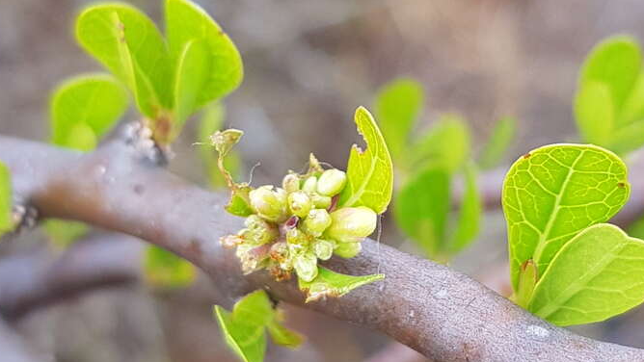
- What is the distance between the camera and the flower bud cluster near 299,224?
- Roughly 12.9 cm from the viewpoint.
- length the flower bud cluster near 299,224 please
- Probably 1.3 cm.
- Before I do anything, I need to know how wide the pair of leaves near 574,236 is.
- I'd put it at 1.6 cm.
